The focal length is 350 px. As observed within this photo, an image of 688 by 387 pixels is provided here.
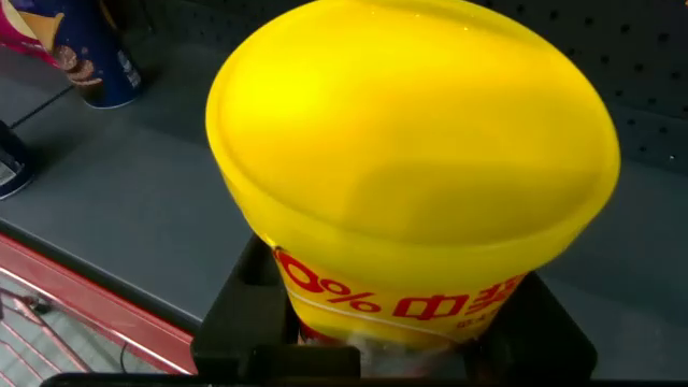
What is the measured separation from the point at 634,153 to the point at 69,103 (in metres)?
0.569

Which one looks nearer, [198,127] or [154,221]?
[154,221]

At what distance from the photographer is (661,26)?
0.264 metres

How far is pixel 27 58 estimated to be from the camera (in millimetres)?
437

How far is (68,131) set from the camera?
1.155 feet

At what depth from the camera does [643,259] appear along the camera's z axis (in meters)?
0.279

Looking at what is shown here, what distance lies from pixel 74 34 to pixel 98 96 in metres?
0.066

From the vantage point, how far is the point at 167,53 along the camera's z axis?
17.09 inches

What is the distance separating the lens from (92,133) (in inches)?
13.85

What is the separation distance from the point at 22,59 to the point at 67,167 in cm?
22.9

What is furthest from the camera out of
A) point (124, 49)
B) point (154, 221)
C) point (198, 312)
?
point (124, 49)

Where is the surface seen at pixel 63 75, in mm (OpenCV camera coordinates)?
(-325, -140, 408)

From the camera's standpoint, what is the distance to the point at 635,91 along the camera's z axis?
299 millimetres

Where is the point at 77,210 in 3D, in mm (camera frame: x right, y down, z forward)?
(-226, 11, 299)

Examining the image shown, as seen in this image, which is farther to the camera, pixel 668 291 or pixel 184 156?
pixel 184 156

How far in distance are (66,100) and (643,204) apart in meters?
0.573

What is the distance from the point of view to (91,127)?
0.357 m

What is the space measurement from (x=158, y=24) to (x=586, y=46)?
473 millimetres

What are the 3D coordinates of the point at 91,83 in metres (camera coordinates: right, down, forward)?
(-0.247, -0.111, 0.344)

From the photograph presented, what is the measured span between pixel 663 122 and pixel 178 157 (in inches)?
17.16

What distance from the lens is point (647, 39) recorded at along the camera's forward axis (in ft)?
0.894

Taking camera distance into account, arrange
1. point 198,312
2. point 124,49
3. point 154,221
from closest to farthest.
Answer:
point 198,312
point 154,221
point 124,49

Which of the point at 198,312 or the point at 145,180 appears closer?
the point at 198,312
